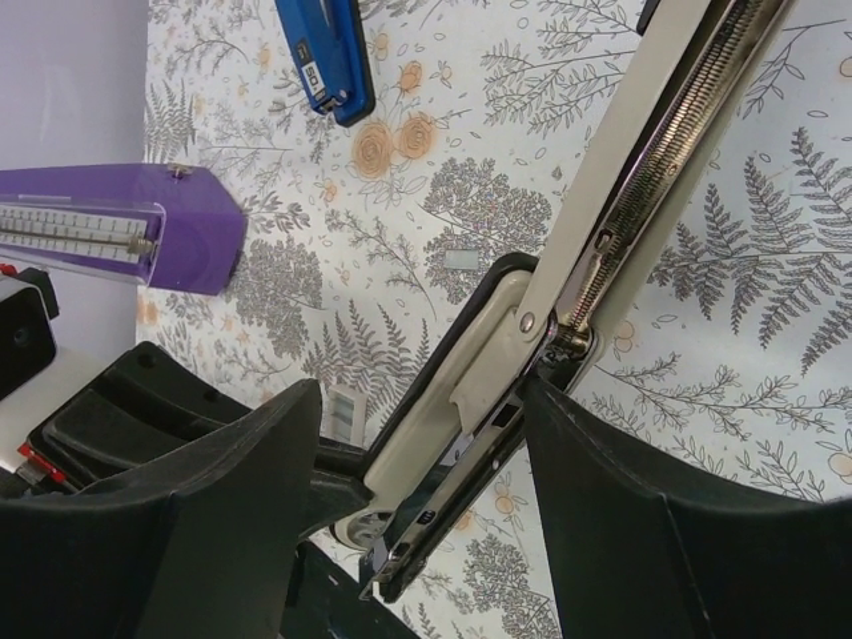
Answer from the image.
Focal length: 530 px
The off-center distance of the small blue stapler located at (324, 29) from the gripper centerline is 6.8 cm to the left.
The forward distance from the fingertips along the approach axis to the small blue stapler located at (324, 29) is 29.0 cm.
